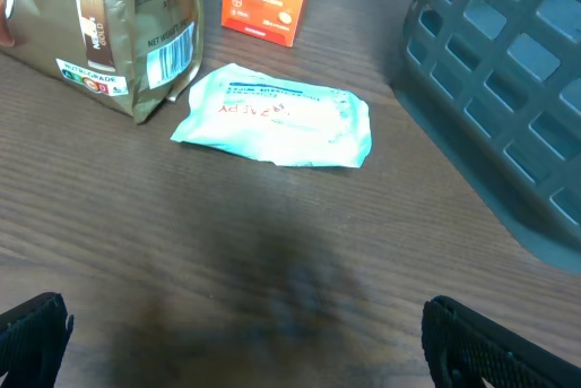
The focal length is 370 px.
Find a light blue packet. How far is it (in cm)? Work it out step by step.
Pixel: (285, 122)
Edge pixels: (190, 99), (371, 142)
Size in pixels = sqrt((371 - 190)**2 + (142 - 99)**2) = 186 px
Physical size ~ 12.6 cm
Distance from the camera = focal length * physical size / size in pixels = 370 * 12.6 / 186 = 25.1 cm
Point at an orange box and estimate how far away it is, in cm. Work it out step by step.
Pixel: (260, 2)
Edge pixels: (223, 8), (301, 13)
Size in pixels = sqrt((301 - 223)**2 + (13 - 8)**2) = 78 px
Physical size ~ 6.7 cm
Distance from the camera = focal length * physical size / size in pixels = 370 * 6.7 / 78 = 31.8 cm
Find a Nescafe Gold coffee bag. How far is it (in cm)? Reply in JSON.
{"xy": [107, 33], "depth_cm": 19.9}
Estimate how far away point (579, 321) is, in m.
0.21
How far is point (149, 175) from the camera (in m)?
0.23
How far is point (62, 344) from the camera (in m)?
0.10
